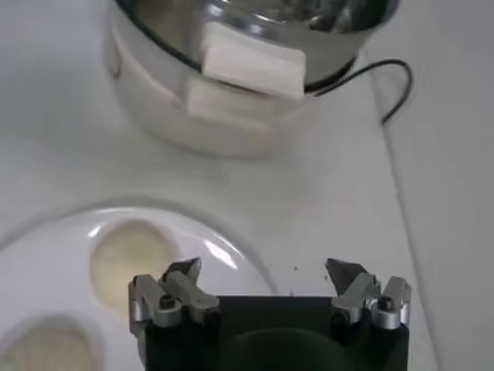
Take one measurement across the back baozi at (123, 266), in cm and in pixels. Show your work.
Real size ≈ 8.7 cm
Endpoints: (98, 296), (156, 228)
Apparent size = √((156 − 98)² + (296 − 228)²) = 89 px
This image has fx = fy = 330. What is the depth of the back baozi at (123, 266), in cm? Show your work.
Distance from the camera = focal length × real size ÷ apparent size = 330 × 8.7 ÷ 89 = 32.3 cm
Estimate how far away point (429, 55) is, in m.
0.52
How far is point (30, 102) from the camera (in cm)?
37.3
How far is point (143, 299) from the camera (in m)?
0.15
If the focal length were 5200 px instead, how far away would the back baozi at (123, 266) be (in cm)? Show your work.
Distance from the camera = focal length × real size ÷ apparent size = 5200 × 8.7 ÷ 89 = 508.3 cm
